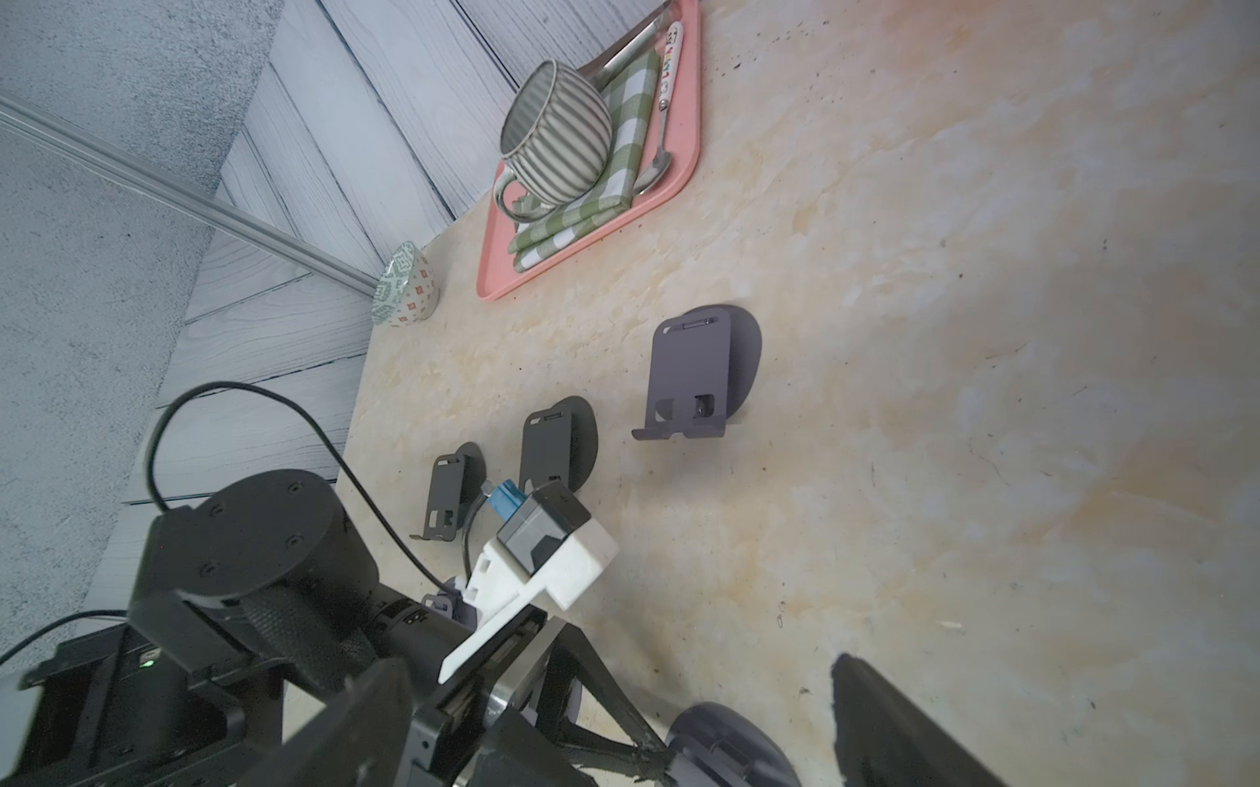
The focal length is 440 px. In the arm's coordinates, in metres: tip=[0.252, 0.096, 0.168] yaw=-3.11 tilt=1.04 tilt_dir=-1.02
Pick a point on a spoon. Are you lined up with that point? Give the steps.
Spoon: at (662, 159)
Where the gripper would land if lowered straight down: (841, 640)
Error right in the picture ~ -0.079 m
Error up in the picture ~ 0.333 m
Picture right, in the arm's axes = (cos(yaw), sin(yaw)) = (cos(-3.11), sin(-3.11)) = (-1.000, -0.032)
Picture up, in the arm's axes = (-sin(yaw), cos(yaw)) = (0.032, -1.000)
Move = error right * picture right + error up * picture up = -0.079 * (-1.000, -0.032) + 0.333 * (0.032, -1.000) = (0.090, -0.330) m
New position = tip + move = (0.252, 0.096) + (0.090, -0.330) = (0.342, -0.234) m
Length of the move = sqrt(0.090**2 + (-0.330)**2) = 0.342 m
Lined up (within 0.02 m)? 0.342 >= 0.02, so no
